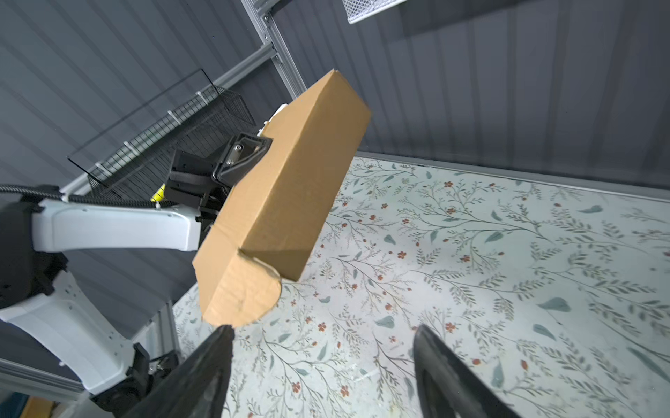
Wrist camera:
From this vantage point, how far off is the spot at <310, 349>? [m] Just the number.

0.426

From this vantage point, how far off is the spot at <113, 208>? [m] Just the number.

0.319

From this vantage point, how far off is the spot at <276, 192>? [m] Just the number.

0.169

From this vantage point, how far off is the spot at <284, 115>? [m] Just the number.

0.259

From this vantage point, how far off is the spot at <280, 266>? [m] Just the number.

0.170

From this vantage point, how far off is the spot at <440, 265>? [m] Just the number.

0.417

